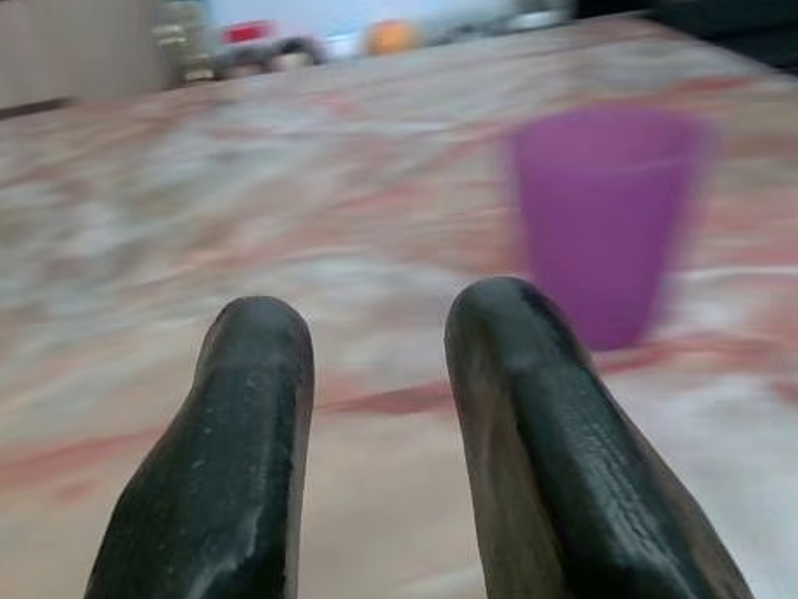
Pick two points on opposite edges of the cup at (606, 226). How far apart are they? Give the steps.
Physical span ≈ 5.6 cm
Edge pixels: (520, 214), (683, 238)
Apparent span = √((683 − 520)² + (238 − 214)²) = 165 px
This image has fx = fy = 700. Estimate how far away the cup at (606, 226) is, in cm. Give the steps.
Depth = focal length × physical span / apparent span = 700 × 5.6 / 165 = 23.8 cm
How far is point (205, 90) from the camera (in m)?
0.831
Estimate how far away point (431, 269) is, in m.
0.349
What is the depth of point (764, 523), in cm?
18.8
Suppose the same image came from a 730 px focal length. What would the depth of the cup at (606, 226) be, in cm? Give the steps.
Depth = focal length × physical span / apparent span = 730 × 5.6 / 165 = 24.8 cm
